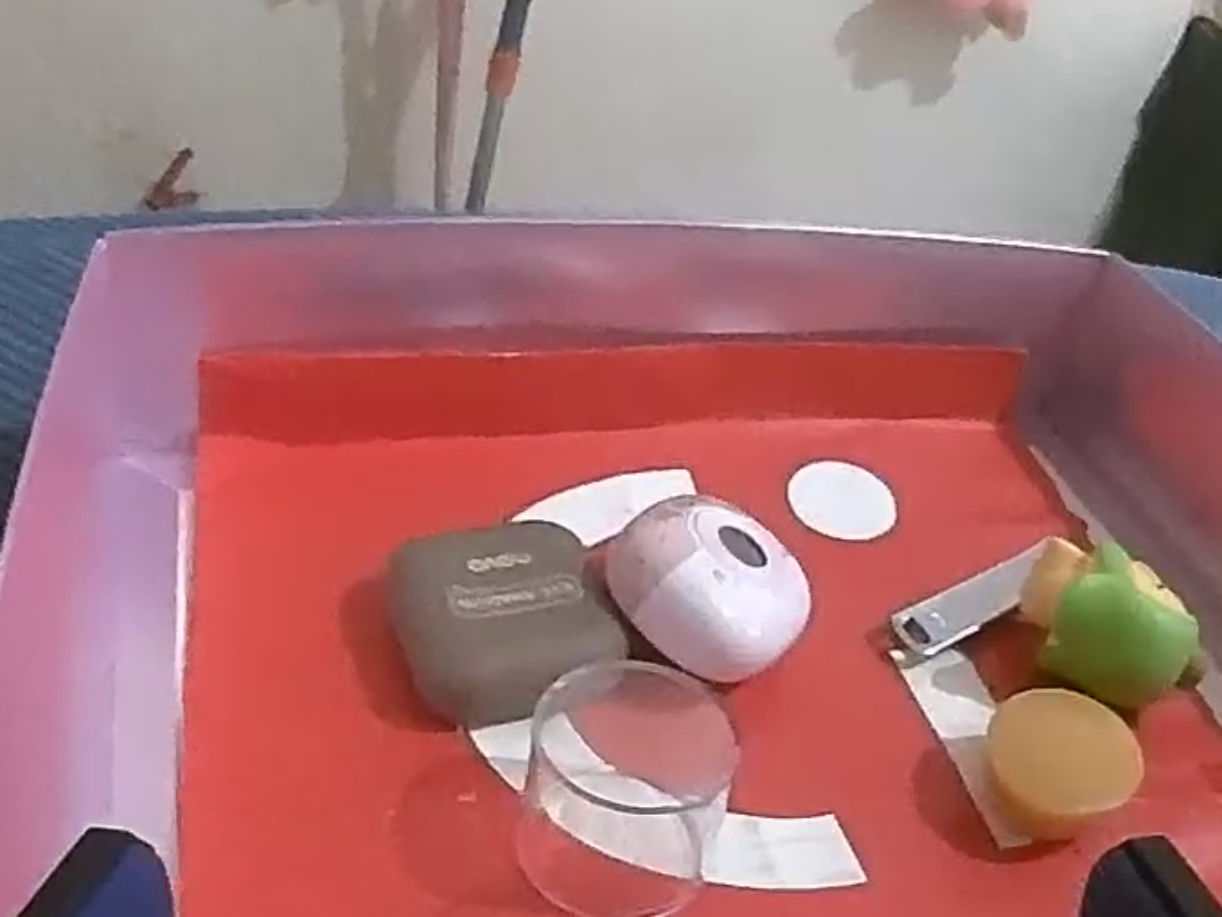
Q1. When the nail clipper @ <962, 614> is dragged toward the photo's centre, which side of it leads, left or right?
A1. left

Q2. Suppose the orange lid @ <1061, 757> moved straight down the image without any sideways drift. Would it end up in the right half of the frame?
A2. yes

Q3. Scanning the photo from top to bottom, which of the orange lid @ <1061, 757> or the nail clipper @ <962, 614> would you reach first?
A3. the nail clipper

